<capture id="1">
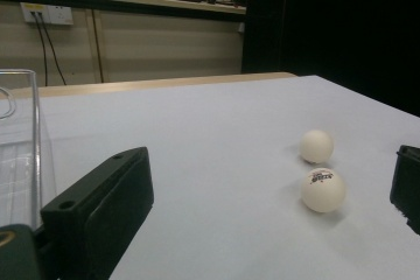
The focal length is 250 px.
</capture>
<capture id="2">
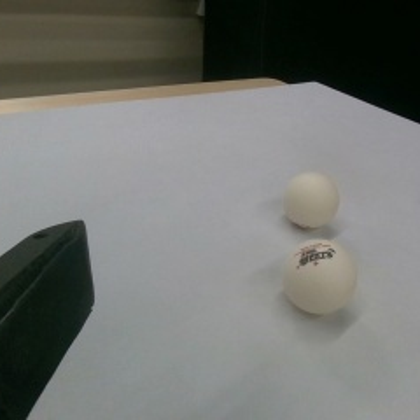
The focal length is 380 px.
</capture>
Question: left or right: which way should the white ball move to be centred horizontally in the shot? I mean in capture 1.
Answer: left

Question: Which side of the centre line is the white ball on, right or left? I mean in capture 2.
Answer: right

